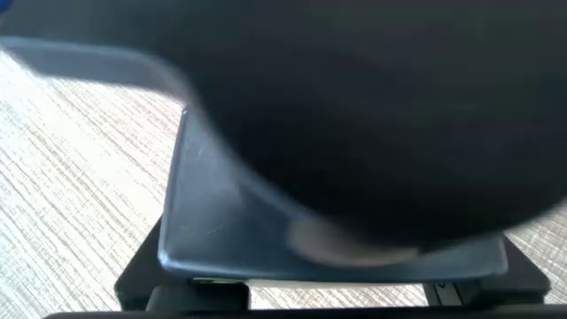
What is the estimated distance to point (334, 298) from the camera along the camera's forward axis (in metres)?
0.144
